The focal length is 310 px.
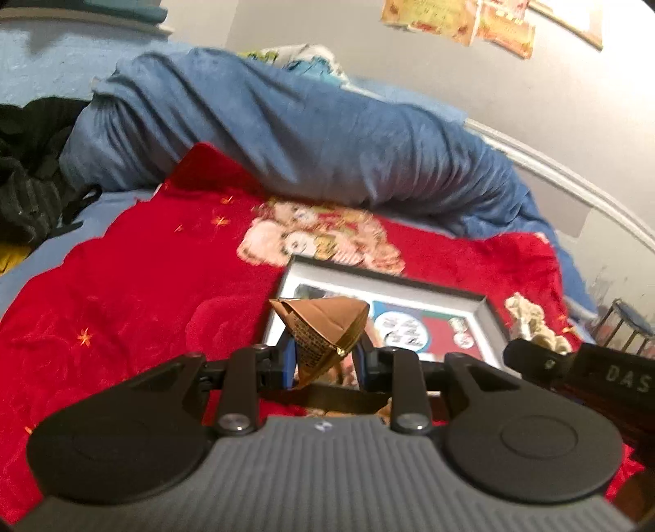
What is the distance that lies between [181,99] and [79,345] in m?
0.492

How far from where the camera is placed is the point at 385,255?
0.576m

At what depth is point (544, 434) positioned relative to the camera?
4.5 cm

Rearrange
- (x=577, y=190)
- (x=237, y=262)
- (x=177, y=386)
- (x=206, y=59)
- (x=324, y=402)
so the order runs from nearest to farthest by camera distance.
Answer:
1. (x=177, y=386)
2. (x=324, y=402)
3. (x=237, y=262)
4. (x=206, y=59)
5. (x=577, y=190)

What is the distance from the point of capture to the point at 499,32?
2.709ft

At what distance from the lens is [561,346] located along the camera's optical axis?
13.2cm

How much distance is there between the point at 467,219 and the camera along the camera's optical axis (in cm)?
79.2

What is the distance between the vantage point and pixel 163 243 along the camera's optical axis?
418 mm

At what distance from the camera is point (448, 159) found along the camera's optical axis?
670mm

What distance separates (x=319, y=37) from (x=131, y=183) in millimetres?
985

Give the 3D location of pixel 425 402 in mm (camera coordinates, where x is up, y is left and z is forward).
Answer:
(-36, -26, 68)

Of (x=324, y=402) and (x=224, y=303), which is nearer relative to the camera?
(x=324, y=402)

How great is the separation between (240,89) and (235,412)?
2.106ft

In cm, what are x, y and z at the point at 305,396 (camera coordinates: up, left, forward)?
(-12.1, 1.7, 25.2)

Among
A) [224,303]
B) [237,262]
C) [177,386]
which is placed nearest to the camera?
[177,386]

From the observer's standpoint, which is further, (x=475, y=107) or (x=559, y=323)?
(x=475, y=107)

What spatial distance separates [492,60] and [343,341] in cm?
132.2

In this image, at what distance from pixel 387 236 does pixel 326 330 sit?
0.556 metres

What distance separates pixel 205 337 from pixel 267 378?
229 millimetres

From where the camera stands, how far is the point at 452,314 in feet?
1.428

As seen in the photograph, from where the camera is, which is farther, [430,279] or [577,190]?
[577,190]

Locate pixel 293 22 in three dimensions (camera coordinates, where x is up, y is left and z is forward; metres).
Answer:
(1.028, 0.134, 1.017)

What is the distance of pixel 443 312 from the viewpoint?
0.438 meters
